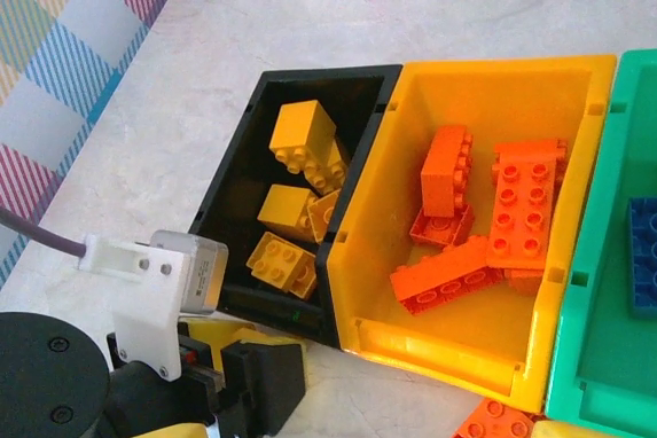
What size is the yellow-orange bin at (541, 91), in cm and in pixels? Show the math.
Physical span ≈ 18.1 cm
Opposite edges: (426, 374), (494, 61)
Span in pixels = √((494 − 426)² + (374 − 61)²) = 320 px
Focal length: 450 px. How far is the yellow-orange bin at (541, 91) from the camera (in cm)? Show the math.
Depth = focal length × physical span / span in pixels = 450 × 18.1 / 320 = 25.5 cm
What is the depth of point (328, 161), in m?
0.341
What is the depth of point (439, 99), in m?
0.286
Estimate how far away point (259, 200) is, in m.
0.352
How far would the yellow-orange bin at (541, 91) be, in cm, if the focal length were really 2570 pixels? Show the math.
Depth = focal length × physical span / span in pixels = 2570 × 18.1 / 320 = 145.4 cm
